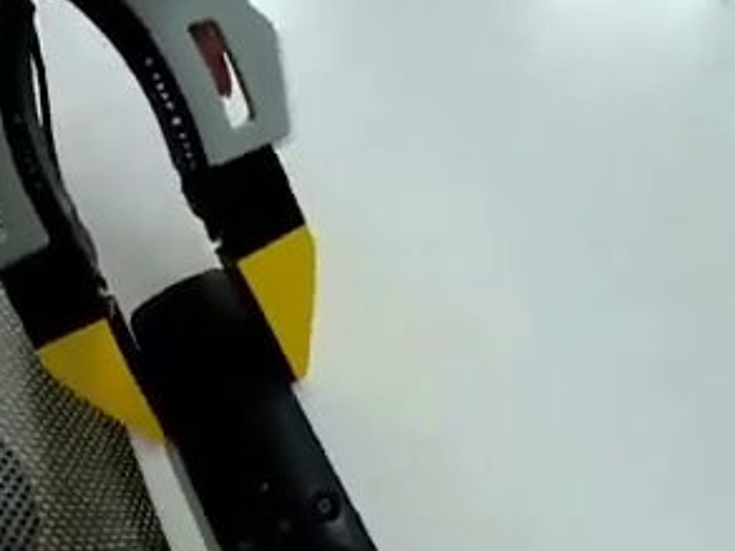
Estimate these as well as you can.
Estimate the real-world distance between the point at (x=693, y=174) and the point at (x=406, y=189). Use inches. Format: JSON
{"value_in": 5.7}
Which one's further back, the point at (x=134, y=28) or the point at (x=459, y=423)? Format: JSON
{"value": "point at (x=459, y=423)"}
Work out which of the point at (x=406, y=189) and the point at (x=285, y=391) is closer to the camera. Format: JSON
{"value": "point at (x=285, y=391)"}
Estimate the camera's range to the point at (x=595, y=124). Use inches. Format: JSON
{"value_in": 9.3}
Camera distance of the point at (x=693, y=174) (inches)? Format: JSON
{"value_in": 8.7}
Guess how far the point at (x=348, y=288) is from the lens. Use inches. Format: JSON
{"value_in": 7.1}
